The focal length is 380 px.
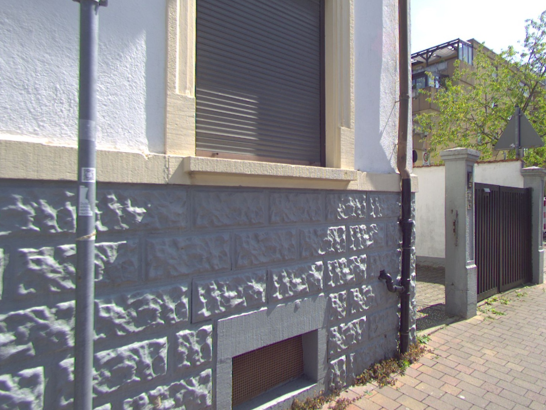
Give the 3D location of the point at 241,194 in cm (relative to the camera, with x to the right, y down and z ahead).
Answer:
(-18, -6, 222)

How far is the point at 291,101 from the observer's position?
105 inches

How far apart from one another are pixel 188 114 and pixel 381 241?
7.19 metres

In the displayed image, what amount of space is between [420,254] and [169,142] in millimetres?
7000

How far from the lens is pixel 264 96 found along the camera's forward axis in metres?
2.52

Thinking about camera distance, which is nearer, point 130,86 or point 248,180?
point 130,86

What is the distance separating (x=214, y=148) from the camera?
7.47 feet

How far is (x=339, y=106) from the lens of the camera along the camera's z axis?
9.42 ft

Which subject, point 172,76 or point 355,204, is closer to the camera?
point 172,76

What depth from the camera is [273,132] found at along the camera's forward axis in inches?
101

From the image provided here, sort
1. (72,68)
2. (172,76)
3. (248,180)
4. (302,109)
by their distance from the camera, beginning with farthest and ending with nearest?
(302,109), (248,180), (172,76), (72,68)

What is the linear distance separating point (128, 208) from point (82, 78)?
61cm

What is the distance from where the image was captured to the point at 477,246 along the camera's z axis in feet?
15.5

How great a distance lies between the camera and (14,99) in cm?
157

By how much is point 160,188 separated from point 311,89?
141 cm

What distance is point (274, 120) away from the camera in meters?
2.57

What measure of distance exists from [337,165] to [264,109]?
0.73m

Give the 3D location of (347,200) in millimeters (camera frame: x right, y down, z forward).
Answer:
(565, -31, 2824)

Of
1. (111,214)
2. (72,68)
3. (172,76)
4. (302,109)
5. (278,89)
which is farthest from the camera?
(302,109)

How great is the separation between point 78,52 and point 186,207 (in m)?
0.84

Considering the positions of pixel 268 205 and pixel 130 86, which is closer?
pixel 130 86

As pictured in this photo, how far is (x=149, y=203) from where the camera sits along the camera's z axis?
1895 millimetres

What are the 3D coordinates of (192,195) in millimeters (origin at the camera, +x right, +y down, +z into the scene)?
(-425, -53, 2027)
